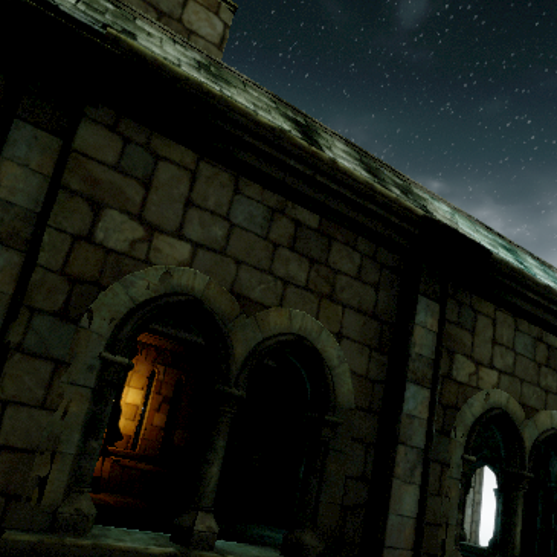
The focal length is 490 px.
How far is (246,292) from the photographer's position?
159 inches

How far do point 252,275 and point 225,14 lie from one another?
4.12 meters

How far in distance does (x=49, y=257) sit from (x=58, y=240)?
0.45ft

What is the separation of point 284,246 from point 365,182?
1008 millimetres

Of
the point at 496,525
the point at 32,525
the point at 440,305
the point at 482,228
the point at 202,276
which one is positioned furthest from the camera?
the point at 496,525

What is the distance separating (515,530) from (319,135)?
513 centimetres

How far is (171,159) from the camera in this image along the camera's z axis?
397 cm

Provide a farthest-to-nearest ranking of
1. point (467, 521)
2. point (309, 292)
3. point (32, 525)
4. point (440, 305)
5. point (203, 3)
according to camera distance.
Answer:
point (467, 521) → point (203, 3) → point (440, 305) → point (309, 292) → point (32, 525)

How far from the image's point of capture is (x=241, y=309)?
3.98m

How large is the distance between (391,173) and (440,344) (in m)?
2.99

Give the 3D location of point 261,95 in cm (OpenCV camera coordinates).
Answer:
(-21, -210, 608)

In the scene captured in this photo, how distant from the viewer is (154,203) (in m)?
3.81

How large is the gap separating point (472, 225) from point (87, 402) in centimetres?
628

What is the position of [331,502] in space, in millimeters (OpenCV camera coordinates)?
(461, 1933, 3992)

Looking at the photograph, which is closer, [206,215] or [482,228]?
[206,215]

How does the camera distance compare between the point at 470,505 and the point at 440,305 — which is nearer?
the point at 440,305

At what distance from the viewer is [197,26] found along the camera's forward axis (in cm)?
635

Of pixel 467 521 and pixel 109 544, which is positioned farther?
pixel 467 521

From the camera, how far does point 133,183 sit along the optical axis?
376 cm

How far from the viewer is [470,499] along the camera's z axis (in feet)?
65.2

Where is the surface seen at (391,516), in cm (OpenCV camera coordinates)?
(100, 212, 412)

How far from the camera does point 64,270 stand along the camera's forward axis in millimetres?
3346

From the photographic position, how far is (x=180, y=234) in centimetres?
387
